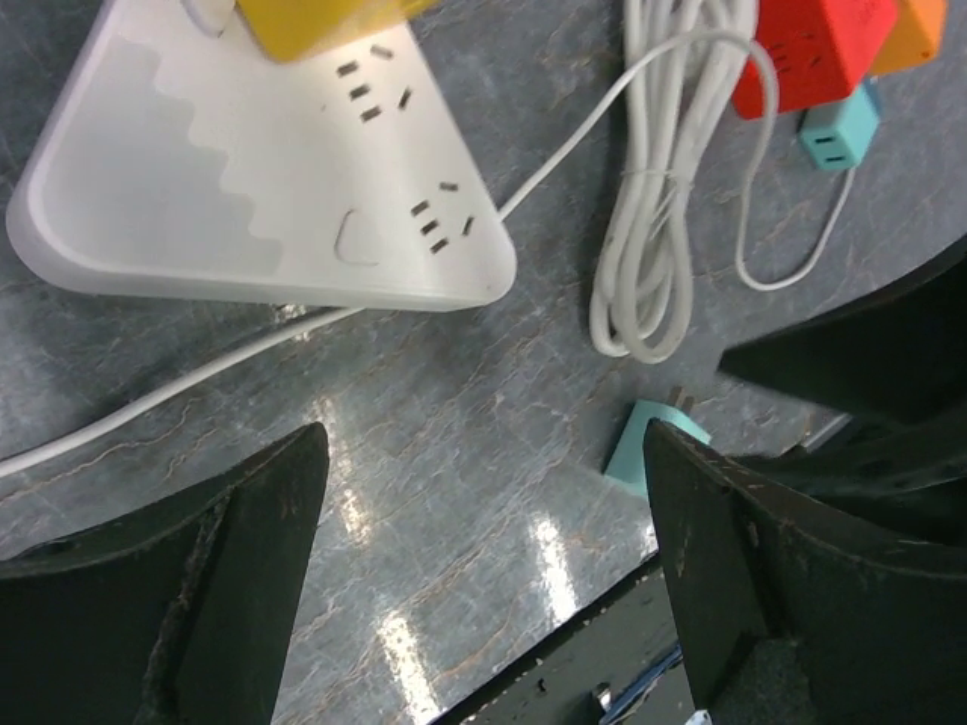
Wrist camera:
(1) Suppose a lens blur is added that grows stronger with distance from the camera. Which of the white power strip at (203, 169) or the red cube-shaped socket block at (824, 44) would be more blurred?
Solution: the red cube-shaped socket block
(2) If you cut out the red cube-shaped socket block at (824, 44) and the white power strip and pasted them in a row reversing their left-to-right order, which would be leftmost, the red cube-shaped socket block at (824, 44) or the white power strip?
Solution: the red cube-shaped socket block
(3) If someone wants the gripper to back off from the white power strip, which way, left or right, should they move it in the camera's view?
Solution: right
